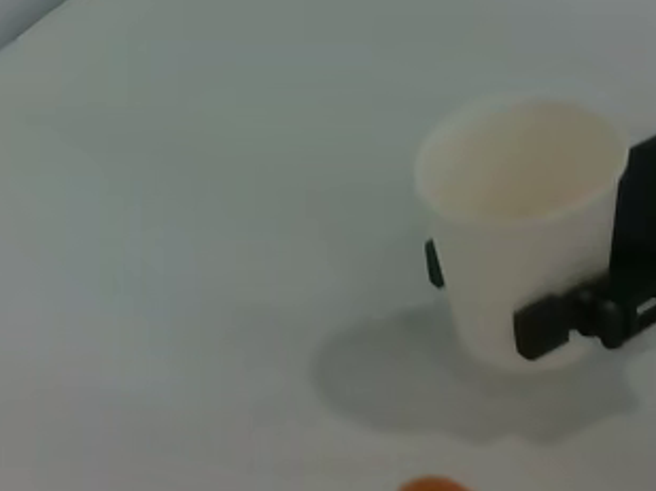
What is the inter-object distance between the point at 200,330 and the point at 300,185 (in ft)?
0.431

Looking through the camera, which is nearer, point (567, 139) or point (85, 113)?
point (567, 139)

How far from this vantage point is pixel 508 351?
0.505 meters

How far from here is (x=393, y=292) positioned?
1.900 ft

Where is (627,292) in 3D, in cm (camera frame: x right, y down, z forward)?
(10.7, 1.6, 47.9)

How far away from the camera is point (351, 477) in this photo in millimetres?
479

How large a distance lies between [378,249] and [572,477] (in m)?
0.156

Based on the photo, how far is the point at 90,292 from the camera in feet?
1.829

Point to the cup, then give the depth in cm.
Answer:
(504, 207), 49.4 cm

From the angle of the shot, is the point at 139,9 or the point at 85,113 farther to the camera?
the point at 139,9

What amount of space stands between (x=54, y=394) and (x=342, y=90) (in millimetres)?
307

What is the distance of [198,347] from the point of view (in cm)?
53.4

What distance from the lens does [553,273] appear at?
474 mm

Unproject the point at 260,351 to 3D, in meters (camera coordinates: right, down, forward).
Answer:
(-0.028, 0.044, 0.535)

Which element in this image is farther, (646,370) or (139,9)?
(139,9)

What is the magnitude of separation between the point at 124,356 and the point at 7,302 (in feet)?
0.202

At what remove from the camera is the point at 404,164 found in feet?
2.226

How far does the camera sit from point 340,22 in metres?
0.828
